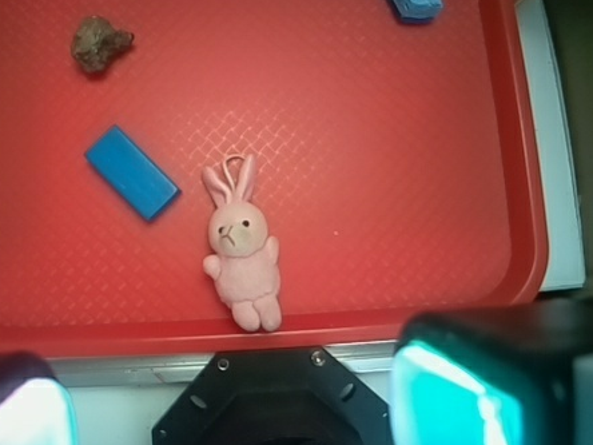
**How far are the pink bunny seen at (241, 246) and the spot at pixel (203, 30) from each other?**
about 153 mm

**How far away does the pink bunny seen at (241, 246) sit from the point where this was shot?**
about 248 mm

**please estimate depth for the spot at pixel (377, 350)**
about 285 mm

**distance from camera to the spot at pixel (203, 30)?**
about 291 mm

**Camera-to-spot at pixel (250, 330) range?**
about 252 mm

